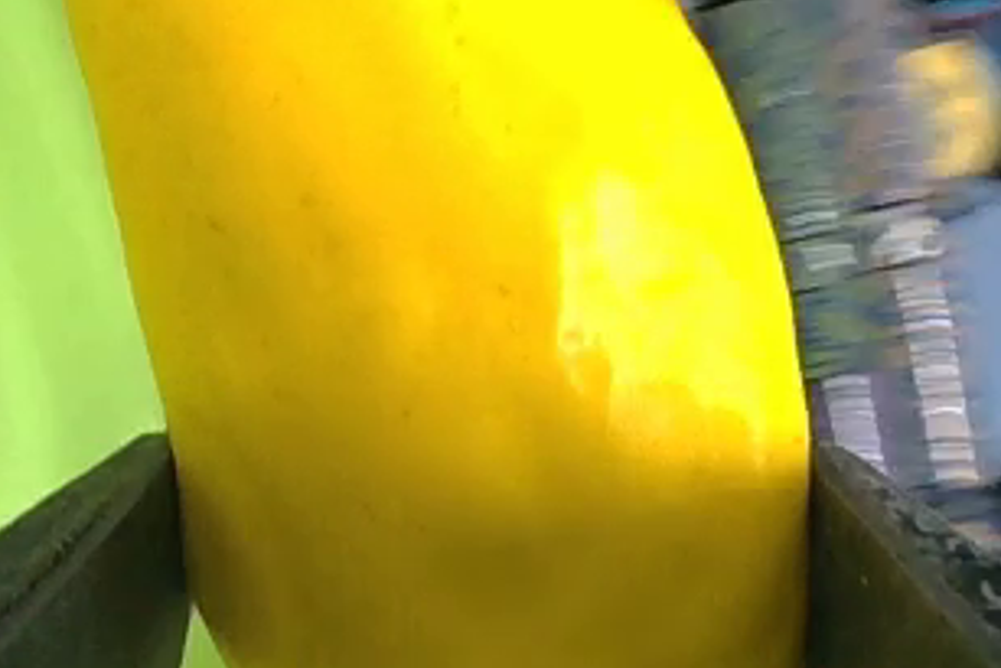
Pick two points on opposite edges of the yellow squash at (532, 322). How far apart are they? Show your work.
Actual size: about 5.7 cm
Edges: (165, 400), (781, 270)
Apparent size = sqrt((781 - 165)^2 + (400 - 270)^2) = 630 px
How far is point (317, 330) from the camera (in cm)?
11.8
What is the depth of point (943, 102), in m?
0.46
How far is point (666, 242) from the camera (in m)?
0.12
